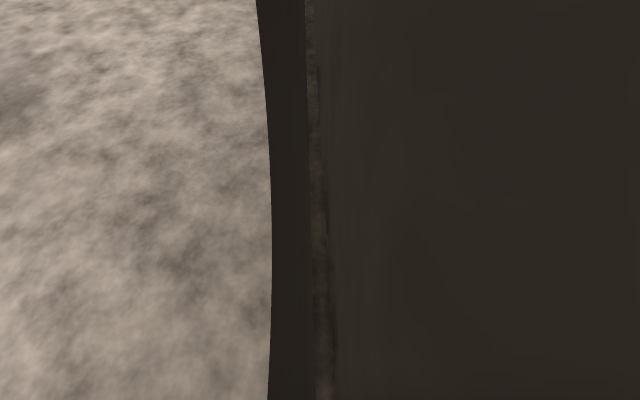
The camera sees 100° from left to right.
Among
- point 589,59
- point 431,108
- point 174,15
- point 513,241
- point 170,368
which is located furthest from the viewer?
point 174,15

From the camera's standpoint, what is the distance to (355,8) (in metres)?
0.52

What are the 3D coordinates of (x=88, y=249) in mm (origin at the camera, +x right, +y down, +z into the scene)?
(-1448, 310, 1684)

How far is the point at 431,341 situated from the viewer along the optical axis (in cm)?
22.4

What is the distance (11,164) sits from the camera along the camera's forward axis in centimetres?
203.1

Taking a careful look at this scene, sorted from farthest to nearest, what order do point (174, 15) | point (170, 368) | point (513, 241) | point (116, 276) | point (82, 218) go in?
point (174, 15) > point (82, 218) > point (116, 276) > point (170, 368) > point (513, 241)

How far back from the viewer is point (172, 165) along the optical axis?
204.7 cm

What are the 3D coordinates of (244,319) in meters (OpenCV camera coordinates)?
(-0.416, 0.658, 1.482)

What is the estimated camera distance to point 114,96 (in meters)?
2.46

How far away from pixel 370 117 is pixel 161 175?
2.01m

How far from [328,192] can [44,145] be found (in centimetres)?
236.6

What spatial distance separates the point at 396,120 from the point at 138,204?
2062mm

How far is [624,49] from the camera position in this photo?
0.08 metres

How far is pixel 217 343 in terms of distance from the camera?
141.9 centimetres

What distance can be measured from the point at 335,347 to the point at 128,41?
367.6 cm

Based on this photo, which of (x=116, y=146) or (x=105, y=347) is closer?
(x=105, y=347)

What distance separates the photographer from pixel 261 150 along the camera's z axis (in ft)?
7.02

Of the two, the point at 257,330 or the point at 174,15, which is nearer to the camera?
the point at 257,330

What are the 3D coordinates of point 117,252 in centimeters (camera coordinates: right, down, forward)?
(-126.0, 32.7, 167.6)

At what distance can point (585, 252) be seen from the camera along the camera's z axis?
0.10 meters

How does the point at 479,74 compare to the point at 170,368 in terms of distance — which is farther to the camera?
the point at 170,368

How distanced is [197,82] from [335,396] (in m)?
2.75

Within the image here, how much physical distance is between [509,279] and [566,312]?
0.03 m
